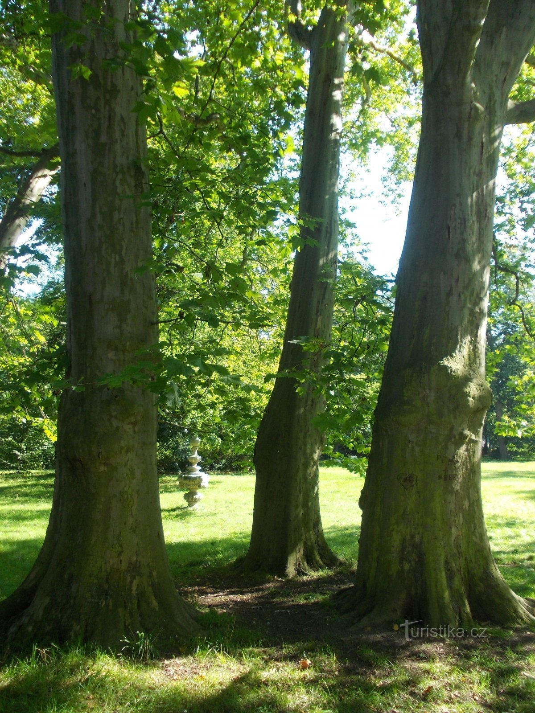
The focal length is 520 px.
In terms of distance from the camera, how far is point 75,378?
423 centimetres

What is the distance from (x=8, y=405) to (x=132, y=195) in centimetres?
276

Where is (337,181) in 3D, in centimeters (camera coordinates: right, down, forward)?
(104, -259, 764)

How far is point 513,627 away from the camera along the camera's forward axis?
4258mm

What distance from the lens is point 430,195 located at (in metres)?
4.85

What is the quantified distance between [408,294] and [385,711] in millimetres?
3313

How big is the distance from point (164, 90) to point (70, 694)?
5.52 metres

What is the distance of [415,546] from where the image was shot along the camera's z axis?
441 centimetres

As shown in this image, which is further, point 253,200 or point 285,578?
point 285,578

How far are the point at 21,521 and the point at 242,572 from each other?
23.6 feet

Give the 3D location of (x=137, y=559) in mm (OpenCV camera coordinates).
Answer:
(-1058, 1643, 4191)

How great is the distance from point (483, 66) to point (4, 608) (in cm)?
636

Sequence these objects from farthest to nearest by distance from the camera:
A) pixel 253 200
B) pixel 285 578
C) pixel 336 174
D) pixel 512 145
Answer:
pixel 512 145 → pixel 336 174 → pixel 285 578 → pixel 253 200

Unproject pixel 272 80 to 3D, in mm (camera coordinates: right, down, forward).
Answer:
(79, -4235, 7938)

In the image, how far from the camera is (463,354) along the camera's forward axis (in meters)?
4.60

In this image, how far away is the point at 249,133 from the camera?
6.19m

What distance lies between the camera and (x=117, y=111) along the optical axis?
173 inches

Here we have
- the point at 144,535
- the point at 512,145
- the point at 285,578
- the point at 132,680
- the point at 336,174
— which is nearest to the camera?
the point at 132,680

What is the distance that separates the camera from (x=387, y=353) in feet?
16.7

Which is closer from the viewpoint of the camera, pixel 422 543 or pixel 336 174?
pixel 422 543

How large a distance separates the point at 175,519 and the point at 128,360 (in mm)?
8940

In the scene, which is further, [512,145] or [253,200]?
[512,145]

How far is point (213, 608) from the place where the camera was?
5.26 m
